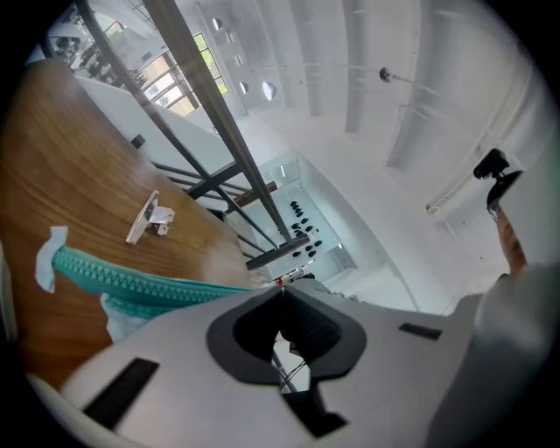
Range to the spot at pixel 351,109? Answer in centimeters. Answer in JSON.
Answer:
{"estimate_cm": 240.2}
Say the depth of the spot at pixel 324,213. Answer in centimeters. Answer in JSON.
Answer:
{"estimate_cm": 439.4}
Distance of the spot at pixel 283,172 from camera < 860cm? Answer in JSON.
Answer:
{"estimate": true}
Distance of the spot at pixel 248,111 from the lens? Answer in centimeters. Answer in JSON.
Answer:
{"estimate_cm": 523.1}
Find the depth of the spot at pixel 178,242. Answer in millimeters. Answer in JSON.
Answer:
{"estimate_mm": 306}
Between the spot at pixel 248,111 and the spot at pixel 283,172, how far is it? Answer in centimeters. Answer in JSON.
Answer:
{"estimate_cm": 405.4}
